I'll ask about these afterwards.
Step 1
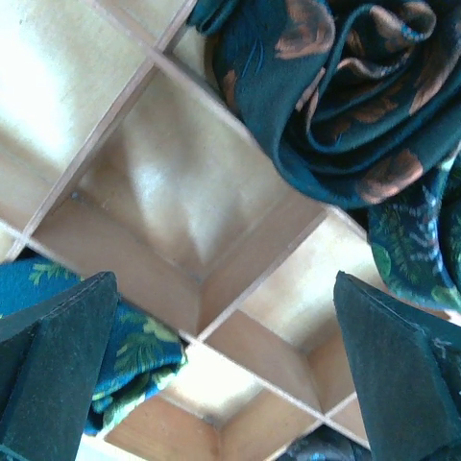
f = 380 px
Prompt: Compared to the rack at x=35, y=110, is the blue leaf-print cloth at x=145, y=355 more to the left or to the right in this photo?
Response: right

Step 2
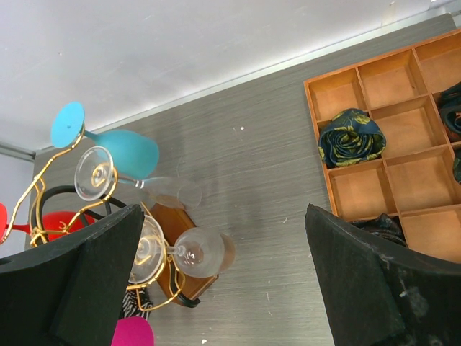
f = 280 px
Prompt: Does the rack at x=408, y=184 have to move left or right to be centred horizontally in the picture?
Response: left

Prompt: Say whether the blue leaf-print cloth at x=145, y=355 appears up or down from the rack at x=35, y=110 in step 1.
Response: down

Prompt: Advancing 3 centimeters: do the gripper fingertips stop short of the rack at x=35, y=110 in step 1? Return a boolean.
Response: true

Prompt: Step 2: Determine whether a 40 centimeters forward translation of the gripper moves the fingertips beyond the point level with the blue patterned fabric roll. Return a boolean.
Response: true

